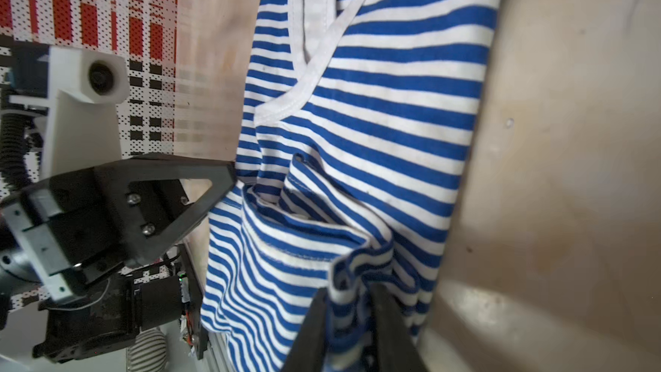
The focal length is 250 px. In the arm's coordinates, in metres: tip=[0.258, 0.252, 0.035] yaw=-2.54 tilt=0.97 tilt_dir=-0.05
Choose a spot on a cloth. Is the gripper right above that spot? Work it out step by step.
Cloth: at (377, 19)
Spot straight below the gripper: (386, 290)
Error right in the image ≈ 0.005 m (measured in the arm's xy plane; from this camera angle, the point appears left of the landing spot)
Error up in the image ≈ 0.107 m
Image right, in the arm's axes = (cos(yaw), sin(yaw)) = (cos(-2.54), sin(-2.54)) = (-0.824, -0.566)
Image up, in the arm's axes = (-sin(yaw), cos(yaw)) = (0.566, -0.824)
Move = error right · image right + error up · image up = 0.005 · (-0.824, -0.566) + 0.107 · (0.566, -0.824) = (0.056, -0.091) m
Goal = tip + move = (0.258, 0.252) + (0.056, -0.091) = (0.314, 0.161) m
Distance to move = √(0.056² + (-0.091)²) = 0.107 m
Lined up (within 0.02 m)? 0.107 ≥ 0.02, so no
